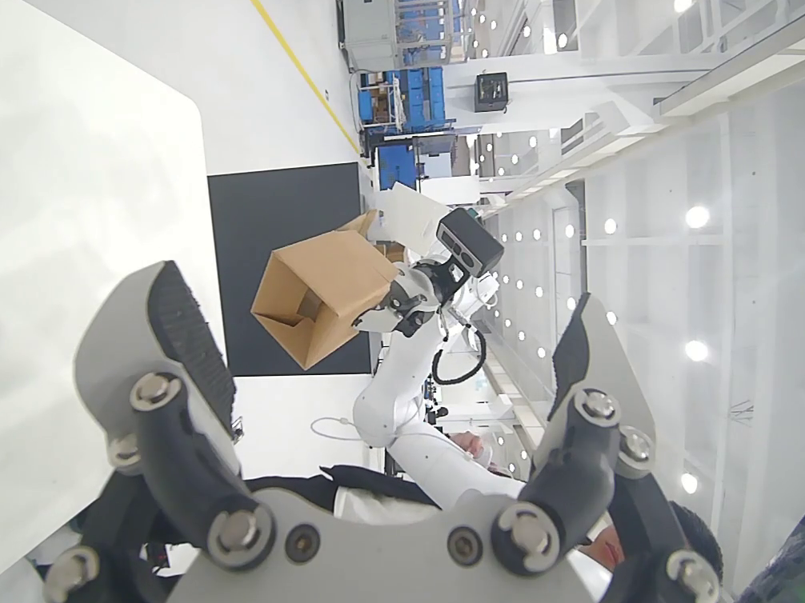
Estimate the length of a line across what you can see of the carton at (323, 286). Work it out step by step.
Real size ≈ 13.1 cm
Edge pixels: (265, 328), (376, 249)
Apparent size = √((376 − 265)² + (328 − 249)²) = 136 px
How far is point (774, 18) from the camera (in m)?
2.91
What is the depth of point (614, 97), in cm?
486.2
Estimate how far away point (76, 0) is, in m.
1.18
